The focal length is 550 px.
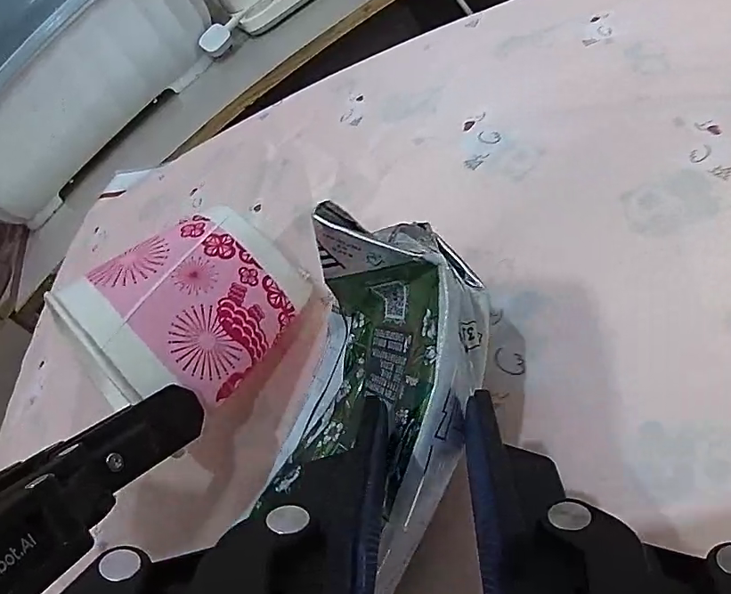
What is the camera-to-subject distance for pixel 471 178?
22.8 cm

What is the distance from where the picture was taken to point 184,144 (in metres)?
0.503

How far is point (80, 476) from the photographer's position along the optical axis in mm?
119

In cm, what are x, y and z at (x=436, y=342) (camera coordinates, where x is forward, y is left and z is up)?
(12.5, -1.6, -1.0)

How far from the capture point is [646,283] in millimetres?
159

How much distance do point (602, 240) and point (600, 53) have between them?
0.116 metres

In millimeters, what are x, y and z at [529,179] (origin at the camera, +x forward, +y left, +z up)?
(210, -65, 47)

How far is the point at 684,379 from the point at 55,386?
36.3 centimetres

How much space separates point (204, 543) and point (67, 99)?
540mm

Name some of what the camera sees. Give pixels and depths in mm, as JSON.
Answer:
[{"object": "cup", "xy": [184, 311], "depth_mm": 183}]

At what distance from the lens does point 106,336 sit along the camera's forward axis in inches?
6.57

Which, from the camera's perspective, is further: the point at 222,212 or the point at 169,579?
the point at 222,212

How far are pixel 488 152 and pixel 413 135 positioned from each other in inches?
1.96

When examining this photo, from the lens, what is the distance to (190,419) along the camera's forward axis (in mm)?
166

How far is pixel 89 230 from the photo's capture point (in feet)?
1.510

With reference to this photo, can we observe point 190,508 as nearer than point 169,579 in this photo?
No

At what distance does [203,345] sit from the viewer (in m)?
0.182

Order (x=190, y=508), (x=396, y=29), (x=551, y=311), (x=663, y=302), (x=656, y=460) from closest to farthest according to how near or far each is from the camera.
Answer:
1. (x=656, y=460)
2. (x=663, y=302)
3. (x=551, y=311)
4. (x=190, y=508)
5. (x=396, y=29)
